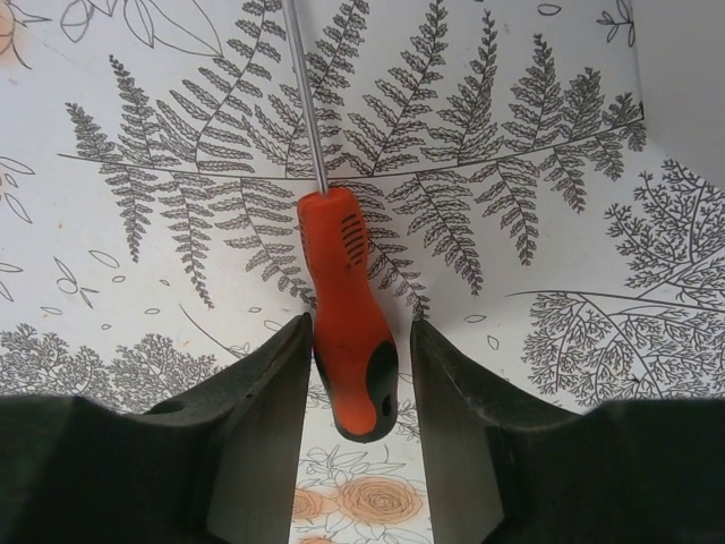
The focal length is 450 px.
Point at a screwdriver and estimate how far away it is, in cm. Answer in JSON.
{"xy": [349, 363], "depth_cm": 13.0}
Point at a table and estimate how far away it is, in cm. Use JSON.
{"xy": [544, 204], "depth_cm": 12.3}
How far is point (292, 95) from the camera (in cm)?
11.3
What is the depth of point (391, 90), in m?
0.111
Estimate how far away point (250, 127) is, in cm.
11.8
